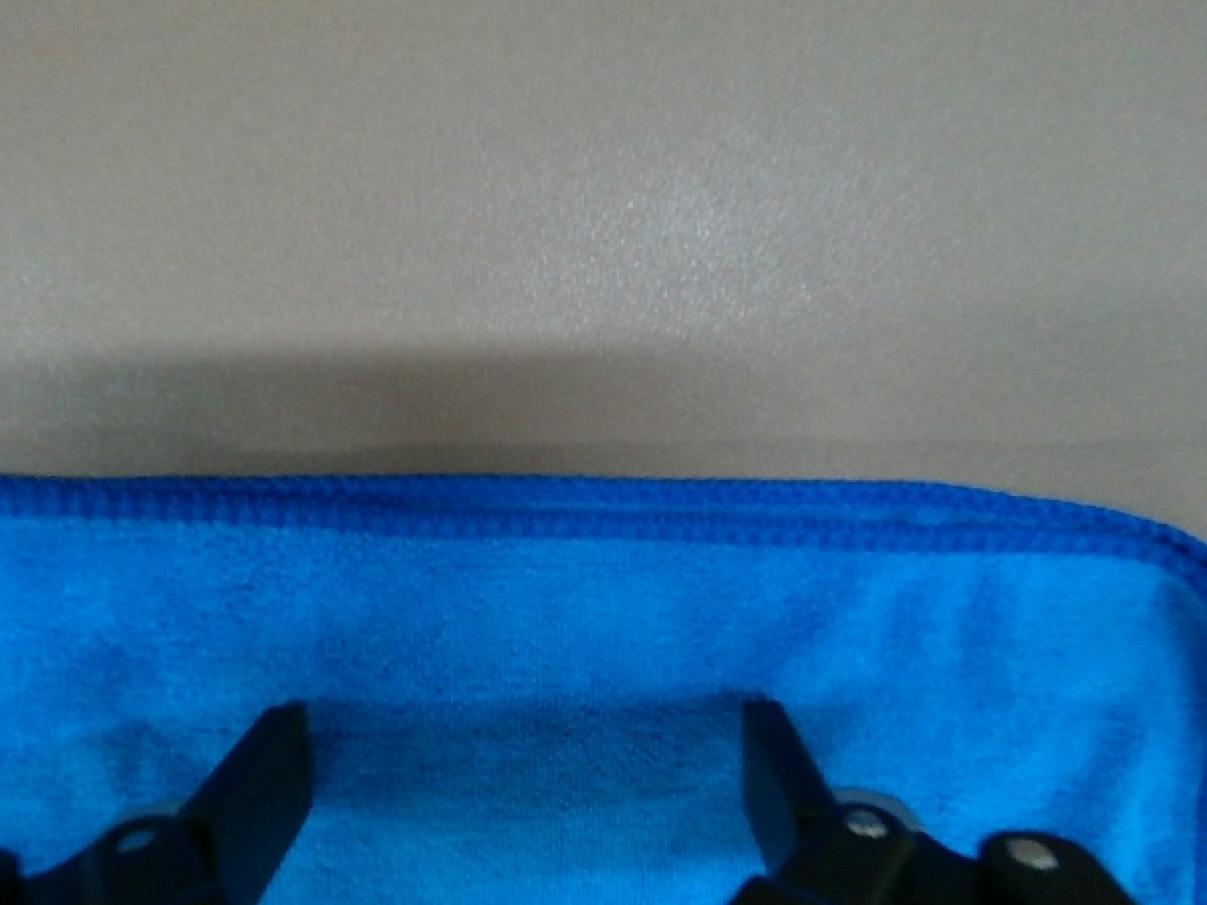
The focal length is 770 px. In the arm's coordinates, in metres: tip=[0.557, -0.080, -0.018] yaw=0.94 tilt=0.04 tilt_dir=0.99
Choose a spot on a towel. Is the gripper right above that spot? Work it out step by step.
Towel: at (525, 657)
Spot straight below the gripper: (526, 721)
Gap right in the picture ≈ 0.000 m
Gap up in the picture ≈ 0.020 m
Picture right, in the arm's axes = (cos(yaw), sin(yaw)) = (cos(0.94), sin(0.94)) = (0.590, 0.808)
Picture up, in the arm's axes = (-sin(yaw), cos(yaw)) = (-0.808, 0.590)
Move = gap right × picture right + gap up × picture up = 0.000 × (0.590, 0.808) + 0.020 × (-0.808, 0.590) = (-0.016, 0.012) m
New position = tip + move = (0.557, -0.080) + (-0.016, 0.012) = (0.541, -0.068) m
Length of the move = √((-0.016)² + 0.012²) = 0.02000 m
Lined up (within 0.02 m)? 0.02000 ≥ 0.02, so no
